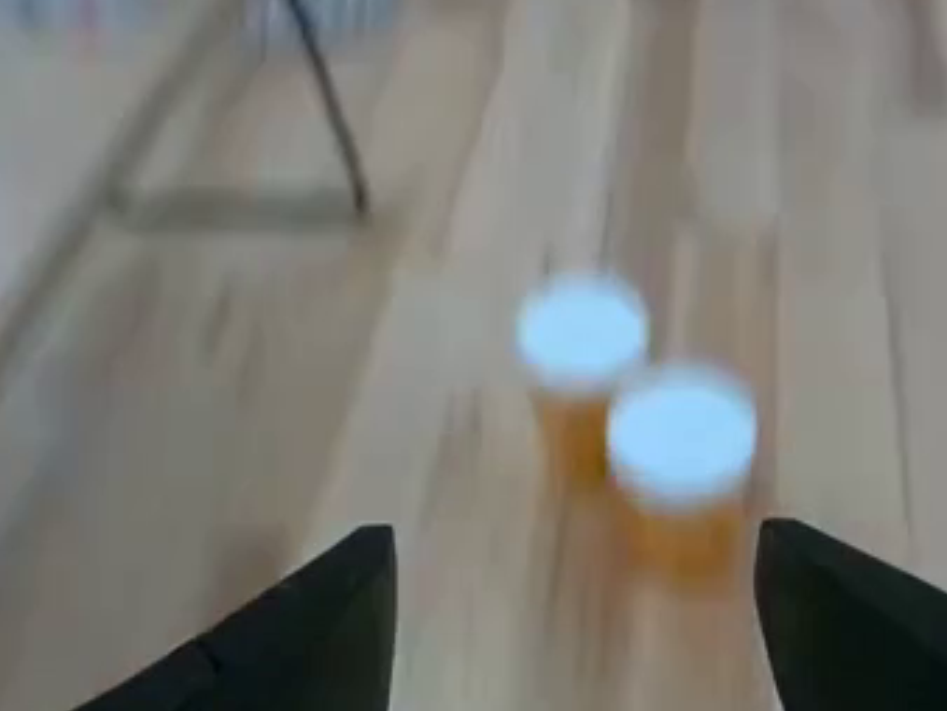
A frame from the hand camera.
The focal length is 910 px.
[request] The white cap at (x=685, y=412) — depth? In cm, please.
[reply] About 27.8 cm
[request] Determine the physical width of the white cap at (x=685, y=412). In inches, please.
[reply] About 1.7 in
